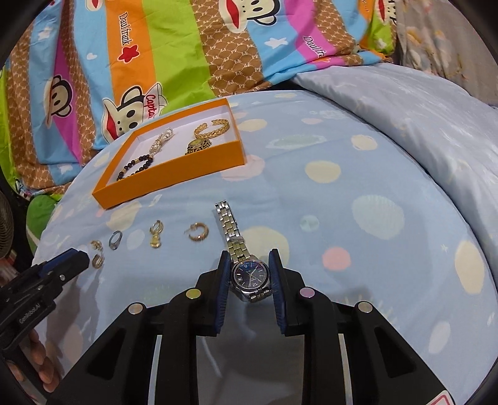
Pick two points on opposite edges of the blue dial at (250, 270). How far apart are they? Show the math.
Real size ≈ 1.8 cm
Edges: (250, 259), (250, 289)
Size in the image = 289 − 259 = 30 px
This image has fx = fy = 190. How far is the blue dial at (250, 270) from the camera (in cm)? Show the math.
Depth = focal length × real size ÷ size in the image = 190 × 1.8 ÷ 30 = 11.4 cm
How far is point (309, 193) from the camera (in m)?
0.16
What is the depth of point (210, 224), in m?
0.16
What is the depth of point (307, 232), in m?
0.14
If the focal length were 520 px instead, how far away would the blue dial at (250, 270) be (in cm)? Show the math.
Depth = focal length × real size ÷ size in the image = 520 × 1.8 ÷ 30 = 31.2 cm
